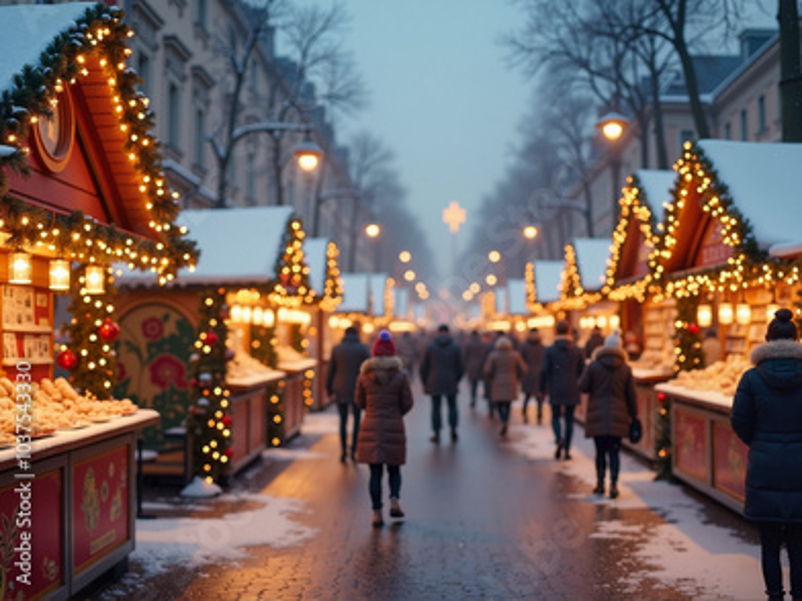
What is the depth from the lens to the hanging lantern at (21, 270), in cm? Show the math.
Opposite edges: (20, 251), (20, 284)
Real size across the line of sight ~ 25.5 cm
Size in pixels = 284 - 251 = 33 px
Focal length ~ 1030 px
Distance from the camera = focal length * real size / size in pixels = 1030 * 25.5 / 33 = 795.9 cm
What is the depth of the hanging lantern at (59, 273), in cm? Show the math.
Opposite edges: (59, 258), (59, 291)
Real size across the line of sight ~ 27.9 cm
Size in pixels = 291 - 258 = 33 px
Distance from the camera = focal length * real size / size in pixels = 1030 * 27.9 / 33 = 870.8 cm
